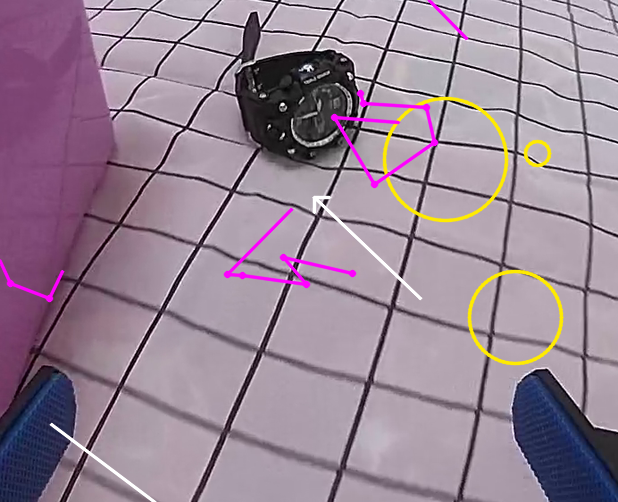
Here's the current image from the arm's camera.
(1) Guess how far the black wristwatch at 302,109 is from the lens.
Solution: About 27.5 cm
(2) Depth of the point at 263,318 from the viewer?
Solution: About 23.4 cm
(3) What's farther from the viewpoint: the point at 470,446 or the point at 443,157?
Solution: The point at 443,157
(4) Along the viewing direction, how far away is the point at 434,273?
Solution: About 25.0 cm
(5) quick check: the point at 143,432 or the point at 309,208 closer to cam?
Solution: The point at 143,432
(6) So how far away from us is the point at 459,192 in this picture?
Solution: About 27.9 cm
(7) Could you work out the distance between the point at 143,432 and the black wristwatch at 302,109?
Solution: About 17.4 cm
